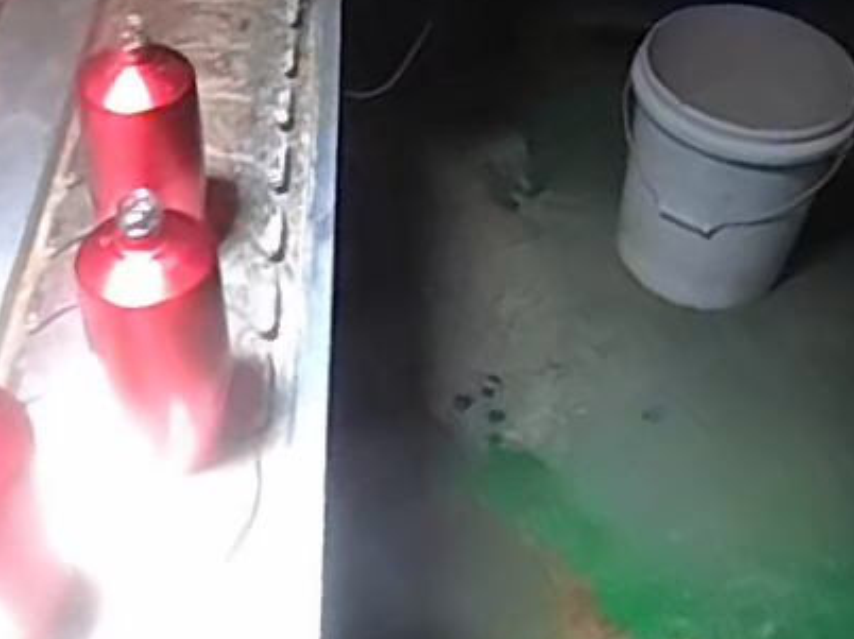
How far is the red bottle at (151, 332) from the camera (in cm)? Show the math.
Edges: (143, 192), (181, 470)
Physical size ≈ 17.1 cm
Size in pixels = √((181 - 143)² + (470 - 192)²) = 281 px
Focal length ≈ 1190 px
Distance = focal length × physical size / size in pixels = 1190 × 17.1 / 281 = 72.4 cm
